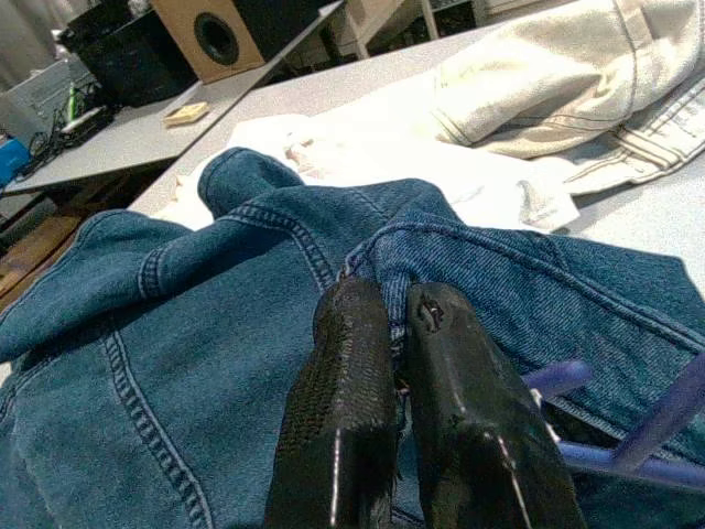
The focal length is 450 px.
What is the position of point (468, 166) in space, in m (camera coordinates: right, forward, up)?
(0.073, 0.289, 0.063)

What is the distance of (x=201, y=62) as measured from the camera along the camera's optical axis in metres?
0.95

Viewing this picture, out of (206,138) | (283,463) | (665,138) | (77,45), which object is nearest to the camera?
(283,463)

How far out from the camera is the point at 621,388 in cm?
11.3

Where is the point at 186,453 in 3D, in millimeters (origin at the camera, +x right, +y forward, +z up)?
(-66, 177, -75)

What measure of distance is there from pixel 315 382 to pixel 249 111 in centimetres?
73.4

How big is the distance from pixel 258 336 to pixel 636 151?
270 millimetres

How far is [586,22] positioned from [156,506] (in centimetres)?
36.6

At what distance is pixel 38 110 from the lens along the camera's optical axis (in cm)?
110.3

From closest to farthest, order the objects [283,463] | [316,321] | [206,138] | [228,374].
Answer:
[283,463] < [316,321] < [228,374] < [206,138]

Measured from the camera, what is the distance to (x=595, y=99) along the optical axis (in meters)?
0.29

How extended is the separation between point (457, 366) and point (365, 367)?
13 mm

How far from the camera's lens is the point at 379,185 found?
0.632 feet

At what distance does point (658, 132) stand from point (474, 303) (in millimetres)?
263

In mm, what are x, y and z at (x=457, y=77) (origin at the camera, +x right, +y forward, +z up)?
(80, 346, 145)

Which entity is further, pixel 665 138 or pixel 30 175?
pixel 30 175

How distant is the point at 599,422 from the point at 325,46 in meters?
1.13

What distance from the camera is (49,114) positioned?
1116 mm

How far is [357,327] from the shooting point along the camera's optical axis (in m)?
0.07

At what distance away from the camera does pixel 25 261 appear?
3.676 ft

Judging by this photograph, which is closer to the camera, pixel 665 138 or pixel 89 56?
pixel 665 138

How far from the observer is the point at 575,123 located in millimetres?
300

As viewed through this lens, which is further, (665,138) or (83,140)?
(83,140)
